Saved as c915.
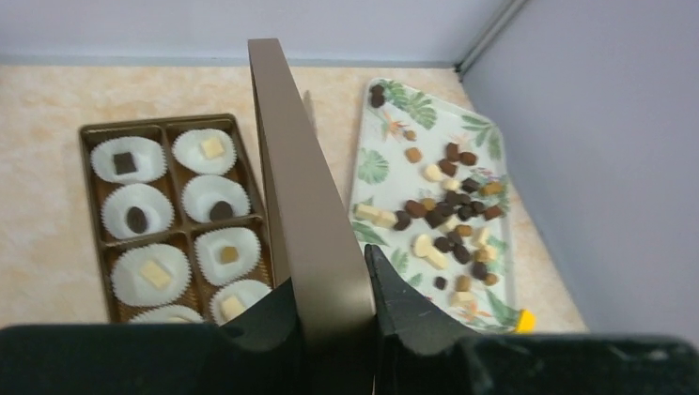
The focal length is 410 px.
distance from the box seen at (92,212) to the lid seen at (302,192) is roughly 453 mm
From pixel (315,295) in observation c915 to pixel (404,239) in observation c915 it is 574 mm.
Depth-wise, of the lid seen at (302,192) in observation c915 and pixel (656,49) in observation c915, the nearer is the lid seen at (302,192) in observation c915.
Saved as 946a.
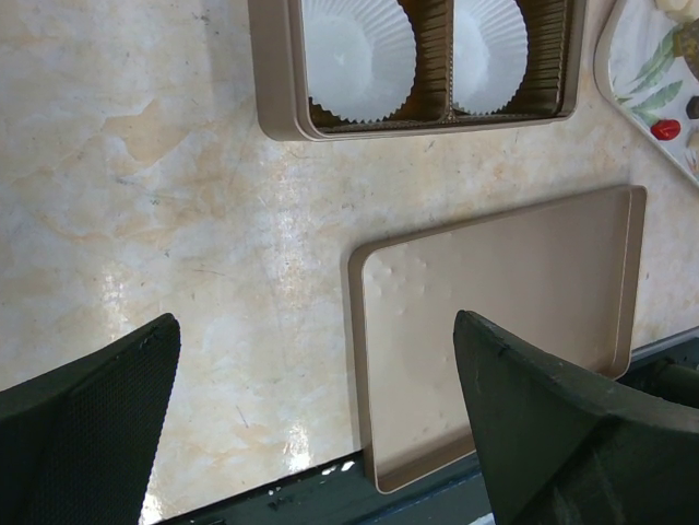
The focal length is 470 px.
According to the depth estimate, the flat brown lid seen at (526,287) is 425 mm from the camera.
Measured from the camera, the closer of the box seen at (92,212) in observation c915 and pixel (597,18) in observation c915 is the box seen at (92,212) in observation c915.
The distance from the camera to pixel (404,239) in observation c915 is 654 mm.
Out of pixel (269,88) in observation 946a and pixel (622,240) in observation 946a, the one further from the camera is pixel (622,240) in observation 946a.
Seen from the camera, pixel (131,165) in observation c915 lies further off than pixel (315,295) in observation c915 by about 445 mm.
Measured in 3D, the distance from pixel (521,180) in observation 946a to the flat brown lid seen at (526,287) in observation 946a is 94 mm.
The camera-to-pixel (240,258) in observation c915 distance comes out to 535 mm.
